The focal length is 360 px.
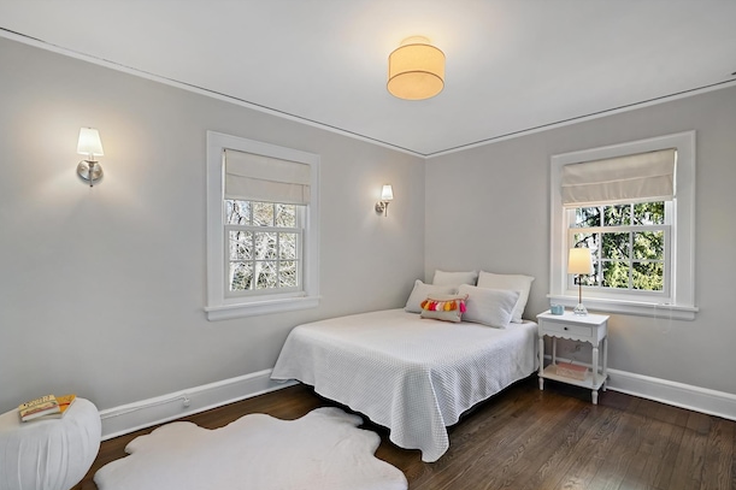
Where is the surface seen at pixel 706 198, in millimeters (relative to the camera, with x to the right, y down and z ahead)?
(2590, -358, 2763)

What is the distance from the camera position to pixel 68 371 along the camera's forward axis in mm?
2209

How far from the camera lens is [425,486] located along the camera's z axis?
6.14 ft

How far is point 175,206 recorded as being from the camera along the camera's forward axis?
265 centimetres

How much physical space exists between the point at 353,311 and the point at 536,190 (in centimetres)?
227

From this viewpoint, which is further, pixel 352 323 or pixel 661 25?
pixel 352 323

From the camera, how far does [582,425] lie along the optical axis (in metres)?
2.54

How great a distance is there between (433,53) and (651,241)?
2574 millimetres

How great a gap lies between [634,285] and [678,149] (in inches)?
46.0

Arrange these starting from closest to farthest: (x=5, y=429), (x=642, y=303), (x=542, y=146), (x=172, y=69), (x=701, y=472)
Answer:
(x=5, y=429) < (x=701, y=472) < (x=172, y=69) < (x=642, y=303) < (x=542, y=146)

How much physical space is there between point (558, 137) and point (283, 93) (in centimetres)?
263

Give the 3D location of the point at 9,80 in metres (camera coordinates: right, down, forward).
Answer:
(-2.08, -0.95, 2.05)

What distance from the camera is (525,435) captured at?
95.0 inches

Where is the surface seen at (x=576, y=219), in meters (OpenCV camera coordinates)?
(2.04, -0.25, 3.51)

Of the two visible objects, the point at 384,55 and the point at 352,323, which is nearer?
the point at 384,55

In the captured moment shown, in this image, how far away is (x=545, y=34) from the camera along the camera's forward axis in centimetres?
209

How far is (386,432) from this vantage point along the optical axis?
243 centimetres

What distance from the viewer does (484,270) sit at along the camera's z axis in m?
4.06

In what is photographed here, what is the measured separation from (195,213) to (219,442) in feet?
5.36

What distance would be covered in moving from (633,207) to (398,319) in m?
2.34

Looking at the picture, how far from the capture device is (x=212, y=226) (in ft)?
9.25

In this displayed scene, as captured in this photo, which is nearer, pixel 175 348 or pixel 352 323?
pixel 175 348

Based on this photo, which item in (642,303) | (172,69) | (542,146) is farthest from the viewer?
(542,146)
